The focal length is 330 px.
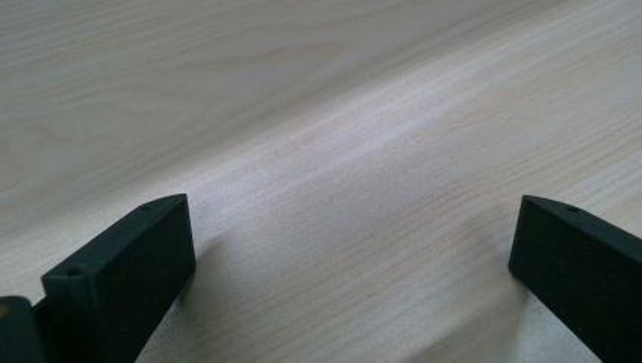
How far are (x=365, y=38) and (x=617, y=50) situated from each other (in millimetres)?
140

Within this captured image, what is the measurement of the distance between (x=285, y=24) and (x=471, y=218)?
0.484 feet

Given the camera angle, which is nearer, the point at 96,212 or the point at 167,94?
the point at 96,212

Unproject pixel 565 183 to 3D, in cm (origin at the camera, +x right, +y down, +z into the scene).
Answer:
(10.8, 0.1, 14.4)

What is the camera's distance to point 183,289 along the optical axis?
0.12 m

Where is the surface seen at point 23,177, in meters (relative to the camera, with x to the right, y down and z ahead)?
(-0.133, -0.002, 0.146)

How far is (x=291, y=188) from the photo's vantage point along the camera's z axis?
143 mm

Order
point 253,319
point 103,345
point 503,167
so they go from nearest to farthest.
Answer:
1. point 103,345
2. point 253,319
3. point 503,167

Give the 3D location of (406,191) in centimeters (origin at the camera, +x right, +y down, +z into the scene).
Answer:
(3.7, 0.4, 14.2)

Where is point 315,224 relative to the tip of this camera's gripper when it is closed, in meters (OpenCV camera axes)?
(-0.012, 0.010, 0.022)

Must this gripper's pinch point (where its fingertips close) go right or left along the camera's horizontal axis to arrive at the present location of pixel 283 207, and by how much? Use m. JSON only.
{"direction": "left", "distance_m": 0.025}

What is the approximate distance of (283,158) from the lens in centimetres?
15.0

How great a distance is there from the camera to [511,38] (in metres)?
0.19

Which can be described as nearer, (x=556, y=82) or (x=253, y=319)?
(x=253, y=319)

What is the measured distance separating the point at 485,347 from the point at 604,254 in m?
0.06

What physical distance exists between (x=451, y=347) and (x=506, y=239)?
0.160 feet

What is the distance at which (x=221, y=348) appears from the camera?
115 mm

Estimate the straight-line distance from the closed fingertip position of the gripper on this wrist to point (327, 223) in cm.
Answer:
2.5

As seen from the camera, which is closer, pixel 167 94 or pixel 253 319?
pixel 253 319

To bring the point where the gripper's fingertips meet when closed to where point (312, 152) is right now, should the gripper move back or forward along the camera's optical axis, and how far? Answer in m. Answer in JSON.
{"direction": "forward", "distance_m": 0.038}

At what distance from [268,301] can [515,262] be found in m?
0.09

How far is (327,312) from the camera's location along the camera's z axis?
12.0cm

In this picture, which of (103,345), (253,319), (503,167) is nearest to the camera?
(103,345)

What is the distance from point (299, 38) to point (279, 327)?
5.95 inches

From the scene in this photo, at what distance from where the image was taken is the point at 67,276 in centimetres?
5.7

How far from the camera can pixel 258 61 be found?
0.18m

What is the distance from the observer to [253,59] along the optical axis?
0.589 ft
